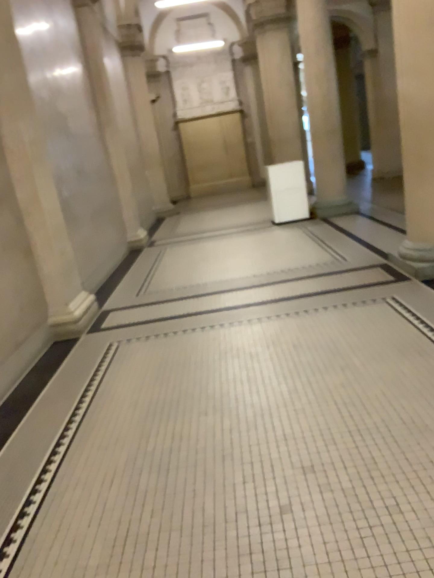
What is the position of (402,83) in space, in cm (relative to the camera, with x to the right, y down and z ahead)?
(158, -175, 419)

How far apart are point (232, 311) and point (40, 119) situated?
2520 millimetres

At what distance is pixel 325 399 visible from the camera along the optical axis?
2.67 m

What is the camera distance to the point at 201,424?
8.71 ft

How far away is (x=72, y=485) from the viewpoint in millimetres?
2328

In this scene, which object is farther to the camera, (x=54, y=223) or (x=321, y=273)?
(x=321, y=273)

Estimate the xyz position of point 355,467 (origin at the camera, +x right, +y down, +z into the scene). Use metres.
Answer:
(0.59, 0.78, 2.11)

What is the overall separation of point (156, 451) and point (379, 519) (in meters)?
1.13

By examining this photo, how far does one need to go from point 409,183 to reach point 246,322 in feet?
6.39

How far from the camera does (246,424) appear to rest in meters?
2.58

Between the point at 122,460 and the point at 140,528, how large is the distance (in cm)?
51

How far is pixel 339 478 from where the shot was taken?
2055 millimetres

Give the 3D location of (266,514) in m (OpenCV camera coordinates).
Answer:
(0.19, 0.90, 1.92)

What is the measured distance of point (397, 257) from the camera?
4.88 meters

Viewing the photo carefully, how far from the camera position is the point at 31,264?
4.23 metres

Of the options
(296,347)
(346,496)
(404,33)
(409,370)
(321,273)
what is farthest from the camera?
(321,273)

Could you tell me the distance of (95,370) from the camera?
11.9 ft

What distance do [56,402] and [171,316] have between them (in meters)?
1.52

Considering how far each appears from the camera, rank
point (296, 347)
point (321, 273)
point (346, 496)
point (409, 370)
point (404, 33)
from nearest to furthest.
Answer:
point (346, 496), point (409, 370), point (296, 347), point (404, 33), point (321, 273)

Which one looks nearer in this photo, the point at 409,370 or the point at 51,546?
the point at 51,546

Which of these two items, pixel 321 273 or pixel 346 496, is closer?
pixel 346 496

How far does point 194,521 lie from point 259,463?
426 mm

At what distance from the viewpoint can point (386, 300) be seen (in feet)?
13.0
